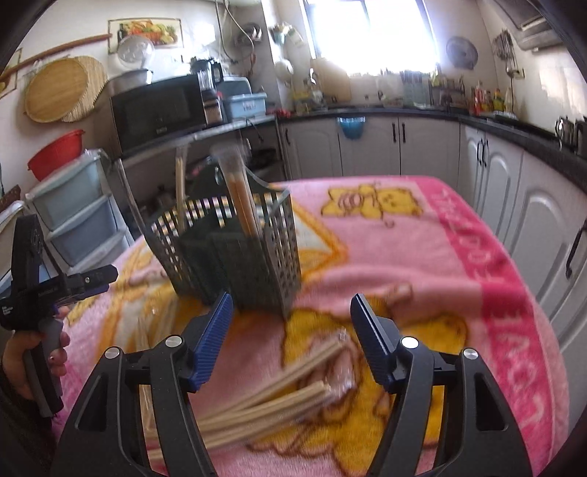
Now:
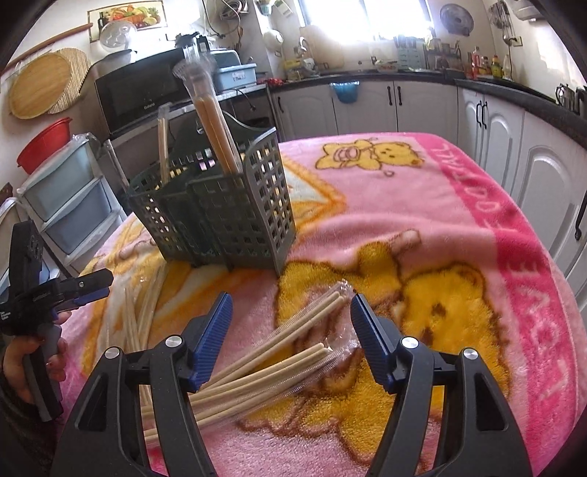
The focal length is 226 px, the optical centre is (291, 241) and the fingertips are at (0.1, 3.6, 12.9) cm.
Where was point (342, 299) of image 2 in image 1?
[340, 347]
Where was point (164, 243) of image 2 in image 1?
[177, 280]
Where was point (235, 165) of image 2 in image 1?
[255, 229]
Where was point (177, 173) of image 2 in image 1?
[193, 216]
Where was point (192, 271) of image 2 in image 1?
[204, 308]
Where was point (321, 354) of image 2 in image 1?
[321, 392]
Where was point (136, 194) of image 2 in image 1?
[154, 233]
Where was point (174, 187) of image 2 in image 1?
[192, 234]
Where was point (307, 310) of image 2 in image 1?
[310, 354]
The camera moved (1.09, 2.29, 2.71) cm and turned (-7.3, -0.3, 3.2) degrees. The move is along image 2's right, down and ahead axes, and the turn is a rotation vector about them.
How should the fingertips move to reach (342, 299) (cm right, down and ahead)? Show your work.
Match in image 1: (340, 347)
Lens distortion: too large to triangulate
Depth by eye ≈ 17.1 cm
Right of the camera ≈ 4.0 cm
Down from the camera ≈ 4.6 cm
From the fingertips = (right, down, depth) − fingertips = (4.0, 4.6, 17.1) − (0.1, 3.6, 12.9) = (3.9, 1.0, 4.2) cm
Between the fingers? no
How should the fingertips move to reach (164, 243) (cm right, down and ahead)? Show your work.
Match in image 1: (177, 280)
Lens distortion: too large to triangulate
Depth by eye ≈ 25.2 cm
Right of the camera ≈ -16.0 cm
Down from the camera ≈ 0.3 cm
From the fingertips = (right, down, depth) − fingertips = (-16.0, 0.3, 25.2) − (0.1, 3.6, 12.9) = (-16.1, -3.3, 12.3) cm
Between the fingers? no
